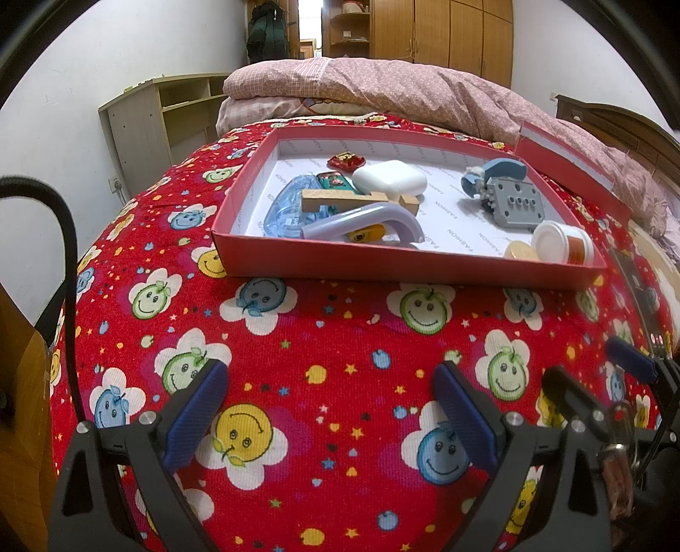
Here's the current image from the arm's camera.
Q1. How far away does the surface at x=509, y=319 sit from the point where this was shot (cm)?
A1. About 12.4 cm from the camera.

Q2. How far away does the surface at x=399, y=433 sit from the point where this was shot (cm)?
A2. About 9.3 cm from the camera.

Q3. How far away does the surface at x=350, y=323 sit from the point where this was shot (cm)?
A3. About 12.5 cm from the camera.

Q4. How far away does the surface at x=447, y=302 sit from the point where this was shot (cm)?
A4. About 13.2 cm from the camera.

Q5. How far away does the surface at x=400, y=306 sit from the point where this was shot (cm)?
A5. About 13.1 cm from the camera.

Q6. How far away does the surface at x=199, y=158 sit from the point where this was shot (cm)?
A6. About 27.3 cm from the camera.

